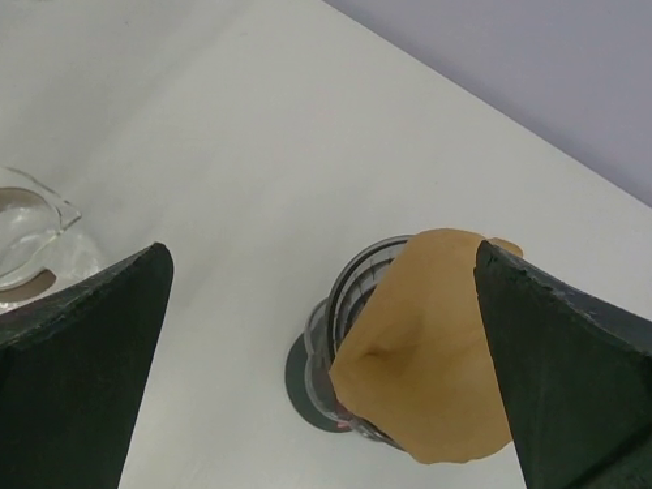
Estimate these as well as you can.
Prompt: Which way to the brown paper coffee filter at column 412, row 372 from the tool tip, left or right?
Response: right

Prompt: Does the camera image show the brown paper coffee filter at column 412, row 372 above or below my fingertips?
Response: below

